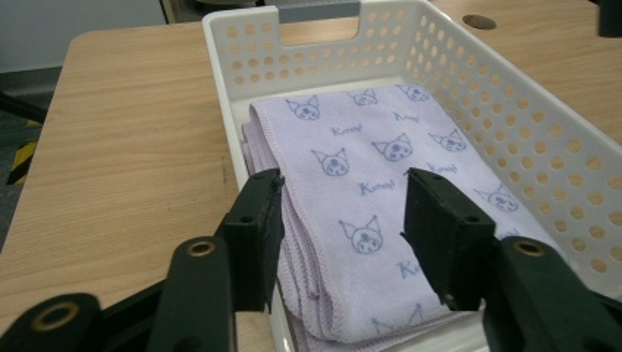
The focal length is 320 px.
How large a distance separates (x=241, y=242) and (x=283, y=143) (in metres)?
0.168

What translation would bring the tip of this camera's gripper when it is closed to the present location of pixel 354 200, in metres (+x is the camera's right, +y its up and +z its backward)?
(0.019, -0.008, -0.097)

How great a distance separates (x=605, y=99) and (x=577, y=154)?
240 mm

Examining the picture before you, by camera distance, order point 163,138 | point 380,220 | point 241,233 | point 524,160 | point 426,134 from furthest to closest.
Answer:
1. point 163,138
2. point 426,134
3. point 524,160
4. point 380,220
5. point 241,233

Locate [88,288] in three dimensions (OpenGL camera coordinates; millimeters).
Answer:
(-140, -70, -199)

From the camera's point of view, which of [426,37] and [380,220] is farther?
[426,37]

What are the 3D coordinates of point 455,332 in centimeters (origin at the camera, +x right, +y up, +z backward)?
(8.6, -9.3, -18.8)

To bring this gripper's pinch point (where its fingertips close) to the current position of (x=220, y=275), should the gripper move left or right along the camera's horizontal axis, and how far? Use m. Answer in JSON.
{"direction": "left", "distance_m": 0.027}

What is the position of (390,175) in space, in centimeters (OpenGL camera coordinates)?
(5.7, 0.1, -22.8)

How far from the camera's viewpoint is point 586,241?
7.83 inches

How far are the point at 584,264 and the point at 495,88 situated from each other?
0.444 ft

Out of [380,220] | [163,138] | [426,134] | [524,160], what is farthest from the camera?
[163,138]

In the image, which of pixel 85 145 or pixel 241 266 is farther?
pixel 85 145

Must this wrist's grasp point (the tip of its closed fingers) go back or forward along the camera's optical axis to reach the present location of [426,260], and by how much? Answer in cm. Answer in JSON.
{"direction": "back", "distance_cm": 2.5}

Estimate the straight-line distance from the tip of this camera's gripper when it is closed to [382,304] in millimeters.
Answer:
88

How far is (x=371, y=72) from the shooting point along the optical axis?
34.8cm

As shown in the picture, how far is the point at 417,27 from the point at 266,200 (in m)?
0.301

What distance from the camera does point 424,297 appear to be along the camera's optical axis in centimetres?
17.4

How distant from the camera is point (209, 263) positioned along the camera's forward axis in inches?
2.50

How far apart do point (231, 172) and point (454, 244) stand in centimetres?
21.6

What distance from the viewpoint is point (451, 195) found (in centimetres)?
8.4

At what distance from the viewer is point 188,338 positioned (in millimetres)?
47

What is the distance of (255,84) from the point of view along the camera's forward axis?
12.41 inches

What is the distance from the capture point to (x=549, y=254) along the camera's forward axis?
65 millimetres

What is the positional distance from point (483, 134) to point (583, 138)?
7.6 cm

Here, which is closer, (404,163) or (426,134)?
(404,163)

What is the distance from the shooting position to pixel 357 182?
0.221 meters
